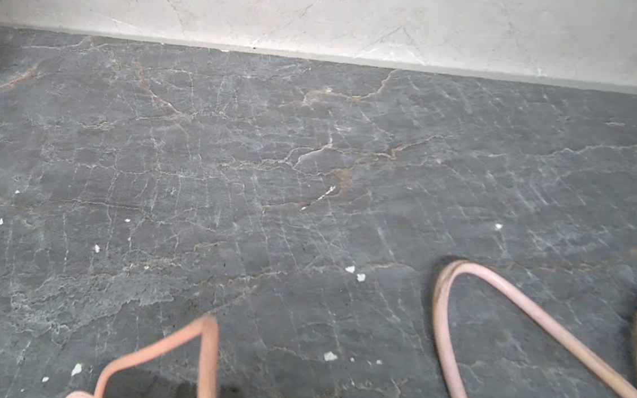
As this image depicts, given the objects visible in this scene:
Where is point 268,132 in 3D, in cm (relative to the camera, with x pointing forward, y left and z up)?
(30.9, 4.3, 5.1)

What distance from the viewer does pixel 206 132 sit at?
0.965 ft

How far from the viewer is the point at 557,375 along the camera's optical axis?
0.25 m

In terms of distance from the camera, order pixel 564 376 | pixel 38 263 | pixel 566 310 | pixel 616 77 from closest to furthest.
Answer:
1. pixel 38 263
2. pixel 564 376
3. pixel 566 310
4. pixel 616 77

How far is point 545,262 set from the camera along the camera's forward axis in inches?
11.57

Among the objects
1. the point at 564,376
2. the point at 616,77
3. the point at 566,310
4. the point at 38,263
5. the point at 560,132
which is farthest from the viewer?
the point at 616,77

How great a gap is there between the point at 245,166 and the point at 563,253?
216mm

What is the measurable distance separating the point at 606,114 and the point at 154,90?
1.291 feet

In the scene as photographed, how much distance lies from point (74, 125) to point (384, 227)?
0.25m

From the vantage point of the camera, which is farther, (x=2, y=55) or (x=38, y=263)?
(x=2, y=55)

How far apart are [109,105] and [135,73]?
45 mm

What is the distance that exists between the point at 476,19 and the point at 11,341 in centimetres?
43.9

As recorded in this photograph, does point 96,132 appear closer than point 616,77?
Yes

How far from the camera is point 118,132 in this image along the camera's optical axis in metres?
0.27

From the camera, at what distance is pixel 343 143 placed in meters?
0.32

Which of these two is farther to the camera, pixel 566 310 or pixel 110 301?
pixel 566 310

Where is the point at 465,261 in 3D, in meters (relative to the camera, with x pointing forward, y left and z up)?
(0.267, -0.084, -0.035)

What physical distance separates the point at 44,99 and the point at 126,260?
171mm

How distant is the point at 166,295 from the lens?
214mm

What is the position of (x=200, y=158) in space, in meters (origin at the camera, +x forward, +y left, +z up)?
(0.278, 0.091, 0.029)

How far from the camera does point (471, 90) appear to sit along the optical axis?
0.39m

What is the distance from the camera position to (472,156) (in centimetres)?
34.0

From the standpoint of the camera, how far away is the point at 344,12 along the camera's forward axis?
37.6cm
